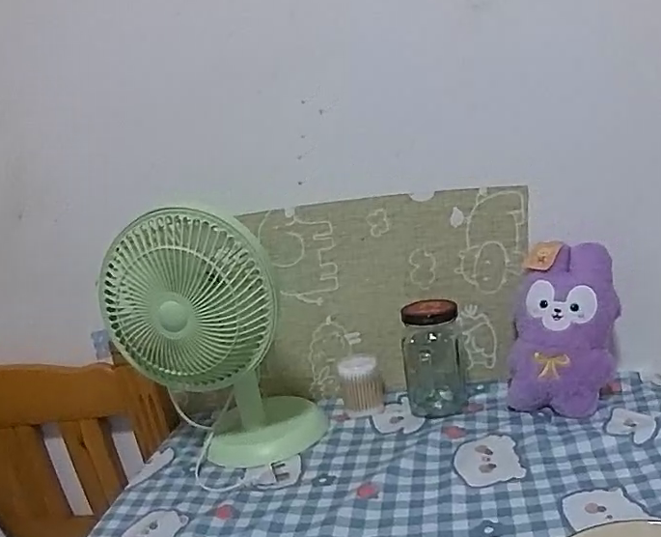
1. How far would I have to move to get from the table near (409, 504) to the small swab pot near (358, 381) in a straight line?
234 mm.
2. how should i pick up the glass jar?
grip it gently but firmly around the body and keep it upright, since the glass could break if dropped.
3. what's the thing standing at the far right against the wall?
it's a purple plush toy with a white face and a yellow bow.
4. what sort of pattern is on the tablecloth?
it's a blue and white check with cartoon animals on it.
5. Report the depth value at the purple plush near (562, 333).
675 mm.
